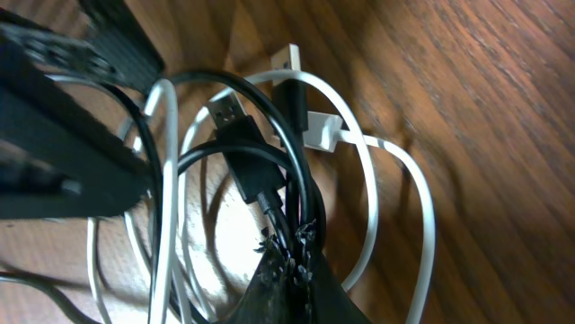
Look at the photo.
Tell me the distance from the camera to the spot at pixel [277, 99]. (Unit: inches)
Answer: Around 4 inches.
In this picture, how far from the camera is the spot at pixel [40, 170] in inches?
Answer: Around 2 inches.
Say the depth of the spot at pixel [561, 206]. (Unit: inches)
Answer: Around 4 inches.
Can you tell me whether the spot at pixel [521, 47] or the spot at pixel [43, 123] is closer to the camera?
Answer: The spot at pixel [43, 123].
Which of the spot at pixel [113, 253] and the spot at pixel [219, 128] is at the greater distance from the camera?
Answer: The spot at pixel [113, 253].
